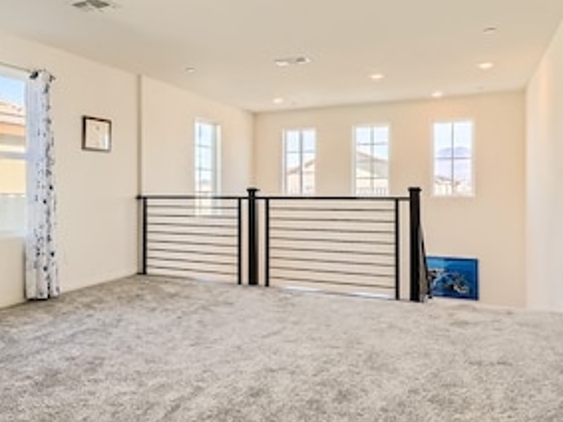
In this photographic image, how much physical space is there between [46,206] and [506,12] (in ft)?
13.5

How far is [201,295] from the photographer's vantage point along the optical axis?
5.15m

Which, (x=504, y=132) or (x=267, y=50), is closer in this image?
(x=267, y=50)

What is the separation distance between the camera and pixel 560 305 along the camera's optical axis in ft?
16.1

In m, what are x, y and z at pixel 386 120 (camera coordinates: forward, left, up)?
(8.75, -1.58, 1.46)

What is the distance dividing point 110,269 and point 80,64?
7.41 feet

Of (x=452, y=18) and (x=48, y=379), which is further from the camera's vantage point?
(x=452, y=18)

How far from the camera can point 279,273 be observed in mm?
9055

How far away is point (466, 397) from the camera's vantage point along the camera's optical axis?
2.88 m

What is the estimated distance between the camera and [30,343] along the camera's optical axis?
11.2 ft

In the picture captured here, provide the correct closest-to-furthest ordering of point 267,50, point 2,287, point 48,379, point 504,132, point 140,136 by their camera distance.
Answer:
1. point 48,379
2. point 2,287
3. point 267,50
4. point 140,136
5. point 504,132

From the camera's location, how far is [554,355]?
11.8 ft

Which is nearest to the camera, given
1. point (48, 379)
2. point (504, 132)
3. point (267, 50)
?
point (48, 379)

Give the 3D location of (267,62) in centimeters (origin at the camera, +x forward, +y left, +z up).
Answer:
(574, 20, 162)

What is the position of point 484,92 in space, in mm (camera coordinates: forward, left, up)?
(8117, -2804, 1728)

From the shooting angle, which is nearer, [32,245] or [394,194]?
[32,245]

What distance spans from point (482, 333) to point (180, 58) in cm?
372

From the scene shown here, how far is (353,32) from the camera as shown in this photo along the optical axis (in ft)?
15.5

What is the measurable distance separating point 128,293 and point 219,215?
2.56 meters

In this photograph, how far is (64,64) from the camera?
494 centimetres

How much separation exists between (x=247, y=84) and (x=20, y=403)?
5203mm

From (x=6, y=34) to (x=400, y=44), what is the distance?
3.61 m

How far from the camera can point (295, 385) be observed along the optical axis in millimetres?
2950
